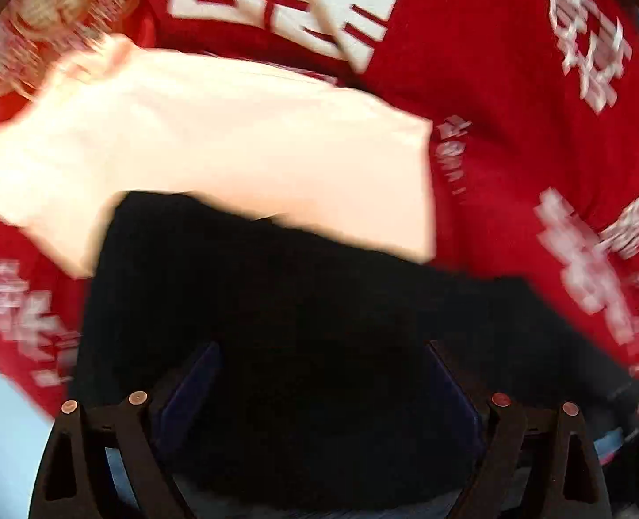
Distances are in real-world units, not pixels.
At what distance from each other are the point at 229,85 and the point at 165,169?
146 millimetres

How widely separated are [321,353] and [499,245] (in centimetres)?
26.6

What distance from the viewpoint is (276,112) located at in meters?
0.253

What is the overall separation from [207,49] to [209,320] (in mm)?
441

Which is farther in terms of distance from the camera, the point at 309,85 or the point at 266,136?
the point at 309,85

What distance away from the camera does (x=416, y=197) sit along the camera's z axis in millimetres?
258

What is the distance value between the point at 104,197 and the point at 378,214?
22.9 centimetres

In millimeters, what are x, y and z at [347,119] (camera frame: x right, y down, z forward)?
(32, -162, 285)

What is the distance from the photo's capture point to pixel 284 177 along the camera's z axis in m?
0.215

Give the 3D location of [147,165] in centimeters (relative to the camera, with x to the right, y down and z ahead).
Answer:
(-14.1, -7.9, 18.3)

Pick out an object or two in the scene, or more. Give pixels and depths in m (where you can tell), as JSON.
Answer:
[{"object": "black pants", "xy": [300, 300]}, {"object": "pale folded garment", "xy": [211, 141], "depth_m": 0.212}]

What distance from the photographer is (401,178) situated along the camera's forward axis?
0.265 m

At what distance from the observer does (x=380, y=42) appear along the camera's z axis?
293 mm

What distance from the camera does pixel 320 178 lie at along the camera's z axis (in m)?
0.226

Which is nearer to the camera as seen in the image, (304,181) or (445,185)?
(304,181)

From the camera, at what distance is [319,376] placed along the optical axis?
0.416 ft

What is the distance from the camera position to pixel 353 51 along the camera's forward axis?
0.307 meters
